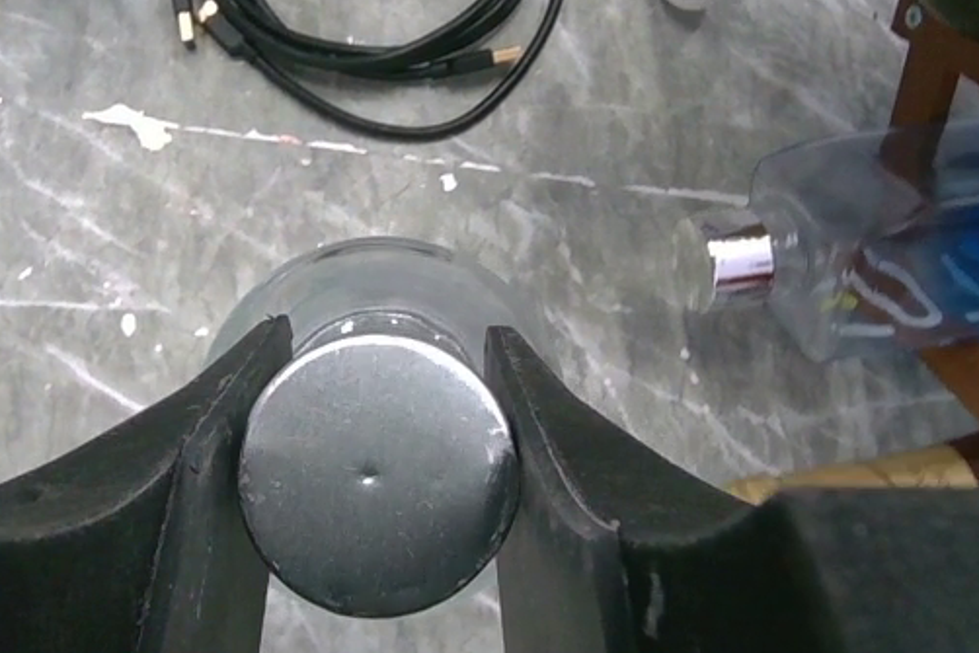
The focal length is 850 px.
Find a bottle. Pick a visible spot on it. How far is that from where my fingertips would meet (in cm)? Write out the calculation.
Where the fingertips would meet: pixel (386, 348), depth ≈ 14.9 cm
Bottle: pixel (911, 240), depth ≈ 26.5 cm
Forward = object depth - fingertip depth = 26.5 - 14.9 = 11.6 cm
Right of the fingertips ≈ 16.1 cm
Down from the fingertips ≈ -1.9 cm
Total distance = √(forward² + right² + down²) = √(11.6² + 16.1² + (-1.9)²) = 19.9 cm
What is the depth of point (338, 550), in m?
0.10
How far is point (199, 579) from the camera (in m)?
0.09
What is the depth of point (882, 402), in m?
0.36
